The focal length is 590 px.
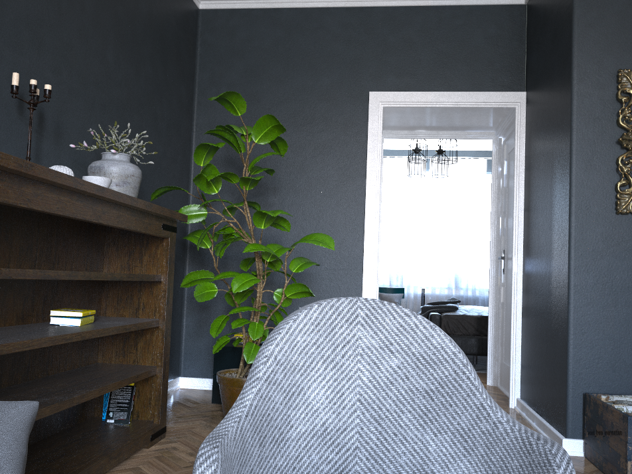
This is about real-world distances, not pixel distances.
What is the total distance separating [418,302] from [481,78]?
16.1 ft

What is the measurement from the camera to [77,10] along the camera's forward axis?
2914mm

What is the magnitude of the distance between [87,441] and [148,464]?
0.29 metres

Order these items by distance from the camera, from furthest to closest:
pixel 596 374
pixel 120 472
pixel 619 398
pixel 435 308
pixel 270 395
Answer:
1. pixel 435 308
2. pixel 596 374
3. pixel 619 398
4. pixel 120 472
5. pixel 270 395

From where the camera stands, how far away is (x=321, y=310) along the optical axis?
1.26 metres

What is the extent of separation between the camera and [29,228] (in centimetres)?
250

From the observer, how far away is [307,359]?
1.21 meters

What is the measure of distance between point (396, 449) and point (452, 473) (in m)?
0.12

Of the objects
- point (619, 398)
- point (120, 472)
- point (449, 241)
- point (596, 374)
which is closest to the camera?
point (120, 472)

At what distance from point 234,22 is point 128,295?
2532mm

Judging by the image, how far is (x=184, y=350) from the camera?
4480 mm

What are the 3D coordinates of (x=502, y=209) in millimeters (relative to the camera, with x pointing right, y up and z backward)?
(1622, 239, -5098)

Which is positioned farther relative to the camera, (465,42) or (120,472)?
(465,42)

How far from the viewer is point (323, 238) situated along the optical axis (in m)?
3.13

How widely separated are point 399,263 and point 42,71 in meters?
6.74

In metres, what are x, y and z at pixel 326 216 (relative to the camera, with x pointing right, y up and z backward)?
(0.08, 0.15, -4.43)

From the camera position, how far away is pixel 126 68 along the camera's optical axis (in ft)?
11.3

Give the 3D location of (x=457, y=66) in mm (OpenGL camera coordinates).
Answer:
(1055, 1271, -4395)

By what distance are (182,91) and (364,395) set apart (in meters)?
3.60

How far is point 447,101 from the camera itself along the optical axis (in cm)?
435

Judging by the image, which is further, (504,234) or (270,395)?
(504,234)

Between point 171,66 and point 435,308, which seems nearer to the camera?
point 171,66

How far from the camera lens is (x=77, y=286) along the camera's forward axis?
114 inches
